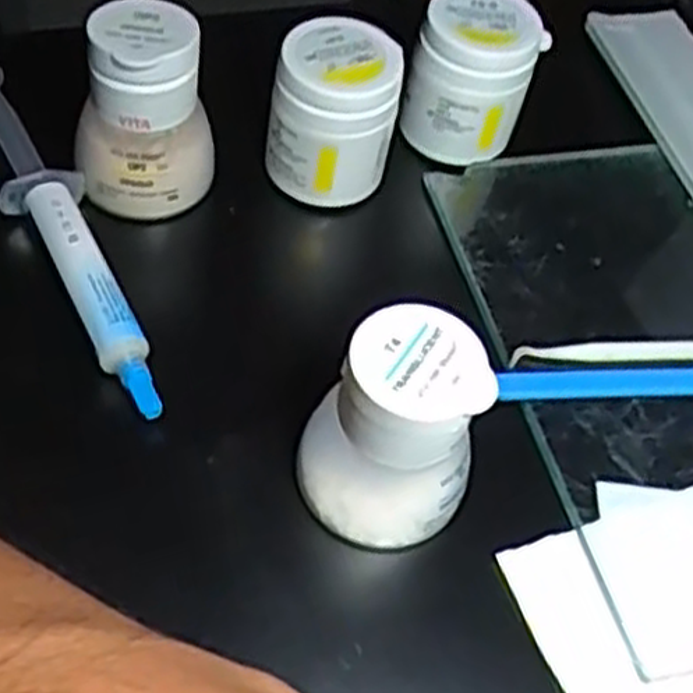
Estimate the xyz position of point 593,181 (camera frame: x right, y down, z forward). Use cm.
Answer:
(9.3, -6.2, 41.0)

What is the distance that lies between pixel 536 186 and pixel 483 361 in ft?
0.476

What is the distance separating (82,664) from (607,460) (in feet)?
0.647

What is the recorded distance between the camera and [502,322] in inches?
14.29

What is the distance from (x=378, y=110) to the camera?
35.7 centimetres

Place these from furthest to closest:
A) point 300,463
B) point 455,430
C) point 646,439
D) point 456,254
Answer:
point 456,254
point 646,439
point 300,463
point 455,430

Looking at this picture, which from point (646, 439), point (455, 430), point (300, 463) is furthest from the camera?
point (646, 439)

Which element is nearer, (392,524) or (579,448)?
(392,524)

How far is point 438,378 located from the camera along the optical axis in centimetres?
27.5

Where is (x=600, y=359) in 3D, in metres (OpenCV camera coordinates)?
(0.083, 0.004, 0.354)

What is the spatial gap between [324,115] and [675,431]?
0.503 feet

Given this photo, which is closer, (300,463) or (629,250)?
(300,463)

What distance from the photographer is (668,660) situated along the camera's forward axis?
30.3 centimetres

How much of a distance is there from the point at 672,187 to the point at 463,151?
3.23 inches

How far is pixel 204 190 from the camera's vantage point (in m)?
0.377

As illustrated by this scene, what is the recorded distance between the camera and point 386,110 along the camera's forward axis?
0.359 meters

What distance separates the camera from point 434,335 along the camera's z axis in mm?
281

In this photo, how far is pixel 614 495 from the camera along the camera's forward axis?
13.04 inches

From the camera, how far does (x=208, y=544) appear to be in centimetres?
32.1

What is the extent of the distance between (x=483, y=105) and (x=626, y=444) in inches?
5.16

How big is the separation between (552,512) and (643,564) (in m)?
0.030

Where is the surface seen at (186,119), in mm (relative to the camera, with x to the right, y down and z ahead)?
(-54, -76, 352)
